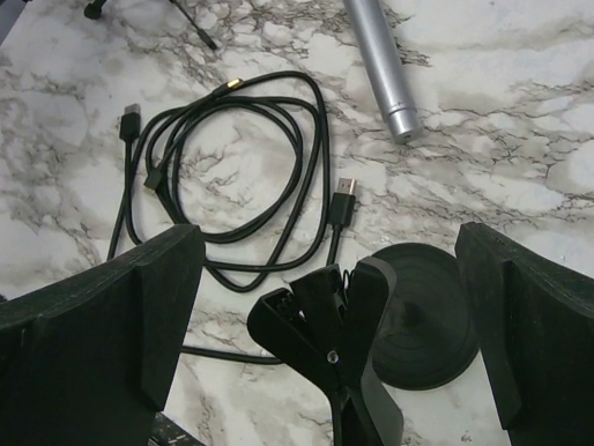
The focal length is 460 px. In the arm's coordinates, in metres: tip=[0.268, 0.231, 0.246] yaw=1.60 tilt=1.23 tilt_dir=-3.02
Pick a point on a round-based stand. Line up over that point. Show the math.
Round-based stand: at (425, 347)
Where the gripper would land: (416, 294)
Error right in the picture ≈ 0.004 m
Error up in the picture ≈ -0.037 m
Picture right, in the arm's axes = (cos(yaw), sin(yaw)) = (cos(1.60), sin(1.60)) = (-0.029, 1.000)
Picture up, in the arm's axes = (-sin(yaw), cos(yaw)) = (-1.000, -0.029)
Move = error right × picture right + error up × picture up = 0.004 × (-0.029, 1.000) + (-0.037) × (-1.000, -0.029) = (0.037, 0.005) m
New position = tip + move = (0.268, 0.231) + (0.037, 0.005) = (0.305, 0.236) m
Length of the move = √(0.037² + 0.005²) = 0.037 m
Lined up before moving (within 0.02 m)? 0.037 ≥ 0.02, so no
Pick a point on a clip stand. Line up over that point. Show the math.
Clip stand: at (319, 328)
Where the gripper would land: (416, 294)
Error right in the picture ≈ -0.007 m
Error up in the picture ≈ -0.028 m
Picture right, in the arm's axes = (cos(yaw), sin(yaw)) = (cos(1.60), sin(1.60)) = (-0.029, 1.000)
Picture up, in the arm's axes = (-sin(yaw), cos(yaw)) = (-1.000, -0.029)
Move = error right × picture right + error up × picture up = -0.007 × (-0.029, 1.000) + (-0.028) × (-1.000, -0.029) = (0.028, -0.006) m
New position = tip + move = (0.268, 0.231) + (0.028, -0.006) = (0.296, 0.225) m
Length of the move = √(0.028² + (-0.006)²) = 0.029 m
Lined up before moving (within 0.02 m)? 0.029 ≥ 0.02, so no
